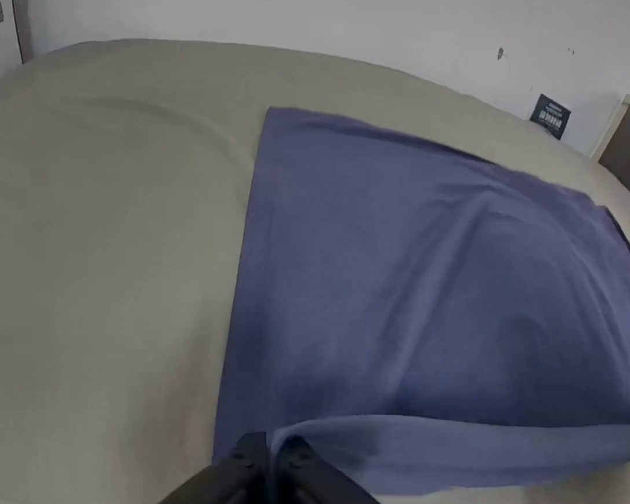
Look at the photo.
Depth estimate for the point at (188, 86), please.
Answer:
47.3 cm
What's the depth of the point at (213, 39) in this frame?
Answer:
86.5 cm
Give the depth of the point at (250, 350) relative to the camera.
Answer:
19.2 cm
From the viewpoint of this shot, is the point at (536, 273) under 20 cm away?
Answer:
No
